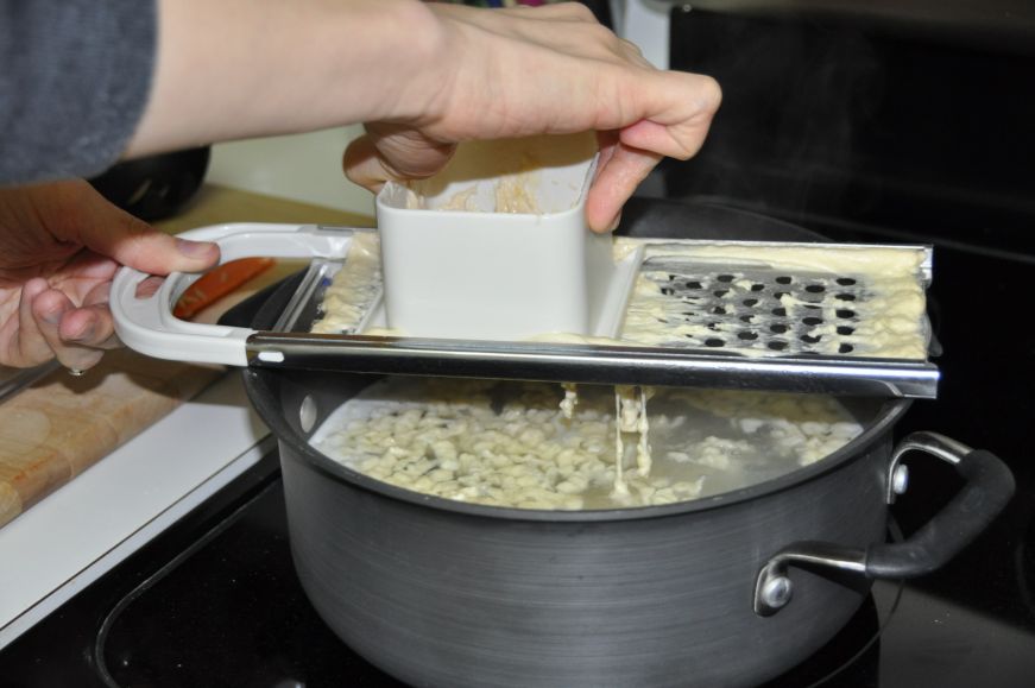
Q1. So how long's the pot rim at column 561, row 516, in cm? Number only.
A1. 21

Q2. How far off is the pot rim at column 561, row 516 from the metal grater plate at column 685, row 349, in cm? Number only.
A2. 9

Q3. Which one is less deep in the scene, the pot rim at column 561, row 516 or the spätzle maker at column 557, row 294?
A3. pot rim

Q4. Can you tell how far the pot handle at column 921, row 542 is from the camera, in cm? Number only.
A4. 68

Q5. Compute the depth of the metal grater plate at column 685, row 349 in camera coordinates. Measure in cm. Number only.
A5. 72

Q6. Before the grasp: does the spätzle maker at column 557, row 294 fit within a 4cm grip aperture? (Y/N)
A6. N

